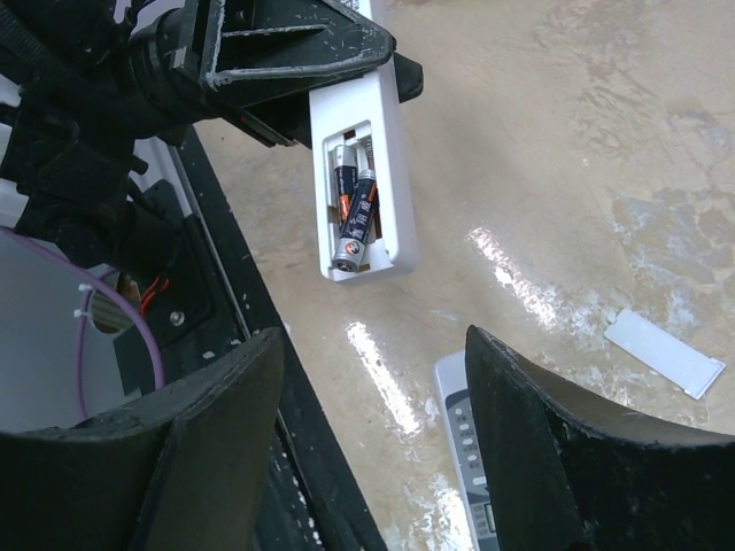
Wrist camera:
With the gripper as reference, the grey remote sits to the right.
The along-axis distance from the fingertips to the grey remote works out to 7.0 centimetres.
For the fingers to line up with the white strip at x=685, y=366, the hand should shift 18.6 centimetres to the right.
